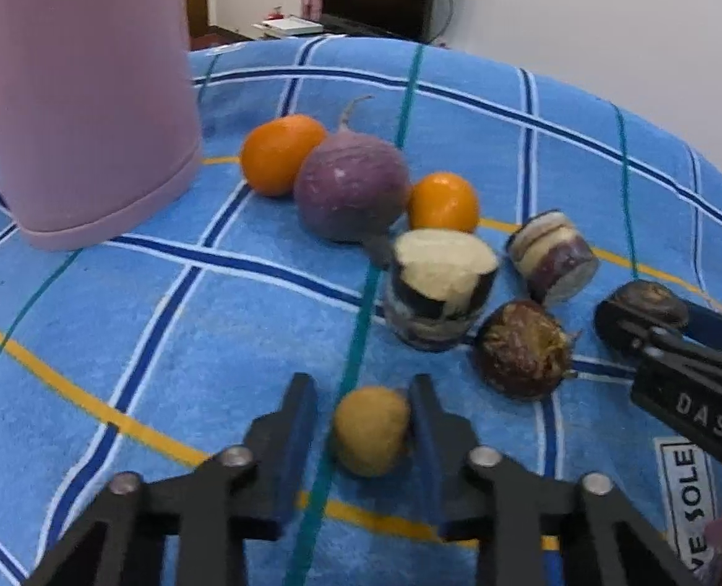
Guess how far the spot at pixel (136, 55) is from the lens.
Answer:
124 mm, roughly.
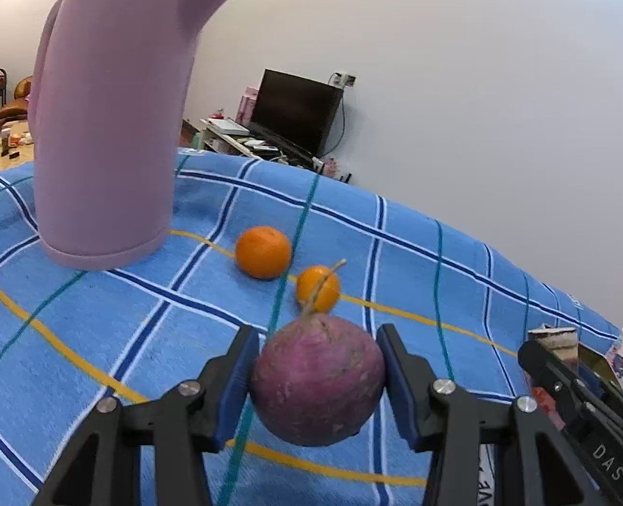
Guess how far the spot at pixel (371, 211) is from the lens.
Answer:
313 mm, roughly.
